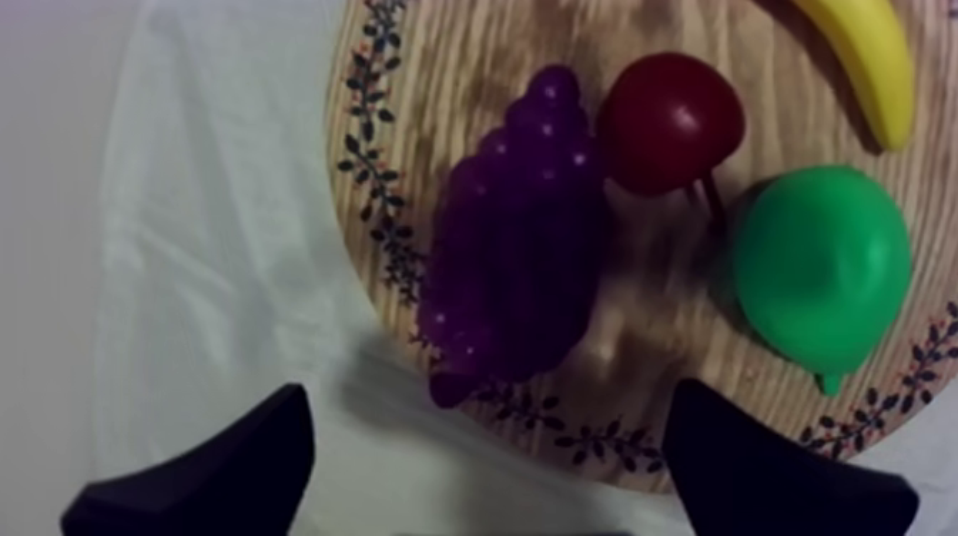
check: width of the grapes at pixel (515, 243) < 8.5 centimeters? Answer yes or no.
Yes.

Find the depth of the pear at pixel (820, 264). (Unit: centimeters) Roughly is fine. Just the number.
15

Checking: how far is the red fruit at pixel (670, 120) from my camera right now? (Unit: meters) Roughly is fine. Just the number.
0.17

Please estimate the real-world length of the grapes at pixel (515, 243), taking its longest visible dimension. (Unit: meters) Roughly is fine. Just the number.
0.13

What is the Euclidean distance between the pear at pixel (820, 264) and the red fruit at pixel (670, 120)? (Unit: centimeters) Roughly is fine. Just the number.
7

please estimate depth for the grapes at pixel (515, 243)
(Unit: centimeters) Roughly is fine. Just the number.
20

